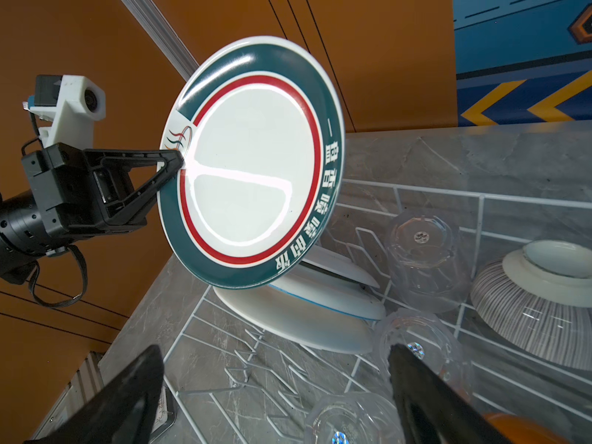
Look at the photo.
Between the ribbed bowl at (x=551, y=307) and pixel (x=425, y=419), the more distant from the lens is the ribbed bowl at (x=551, y=307).
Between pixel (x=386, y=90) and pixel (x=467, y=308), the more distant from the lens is pixel (x=386, y=90).
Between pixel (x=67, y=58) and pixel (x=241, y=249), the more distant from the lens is pixel (x=67, y=58).
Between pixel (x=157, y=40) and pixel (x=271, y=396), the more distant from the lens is pixel (x=157, y=40).
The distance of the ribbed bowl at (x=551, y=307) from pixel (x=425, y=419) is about 20.9 cm.
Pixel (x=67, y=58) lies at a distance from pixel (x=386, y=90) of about 67.0 cm.
